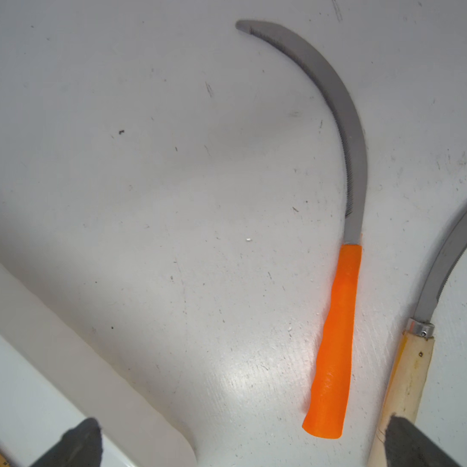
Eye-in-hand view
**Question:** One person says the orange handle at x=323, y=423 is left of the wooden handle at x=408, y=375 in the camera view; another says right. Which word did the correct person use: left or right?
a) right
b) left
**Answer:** b)

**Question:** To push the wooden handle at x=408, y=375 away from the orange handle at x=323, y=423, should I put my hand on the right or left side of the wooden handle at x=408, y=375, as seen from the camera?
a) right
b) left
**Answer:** b)

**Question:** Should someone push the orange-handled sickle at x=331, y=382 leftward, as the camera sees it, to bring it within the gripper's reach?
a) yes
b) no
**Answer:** a)

